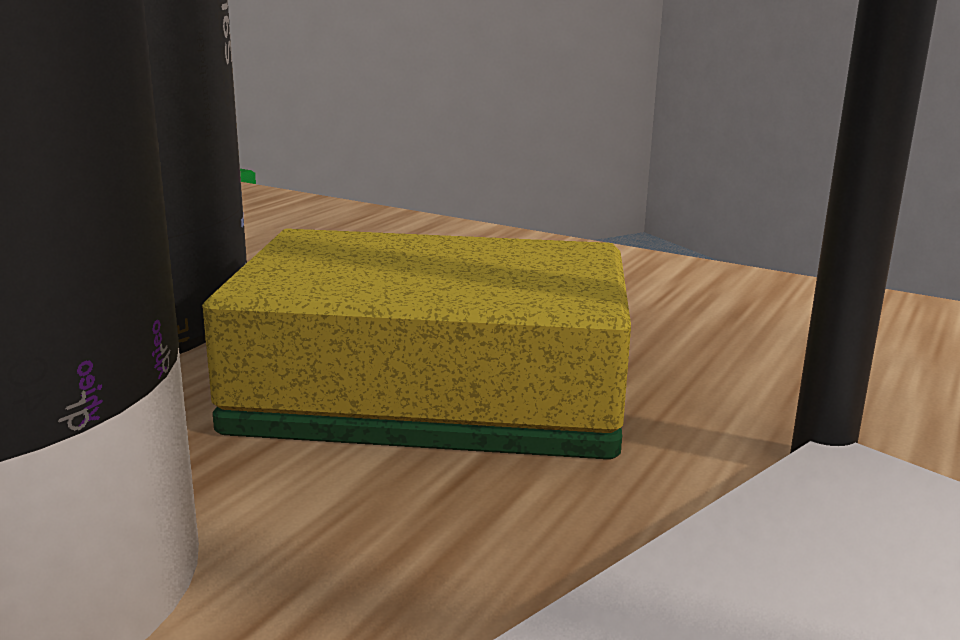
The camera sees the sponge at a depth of 20 cm.
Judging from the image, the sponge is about 9 cm long.
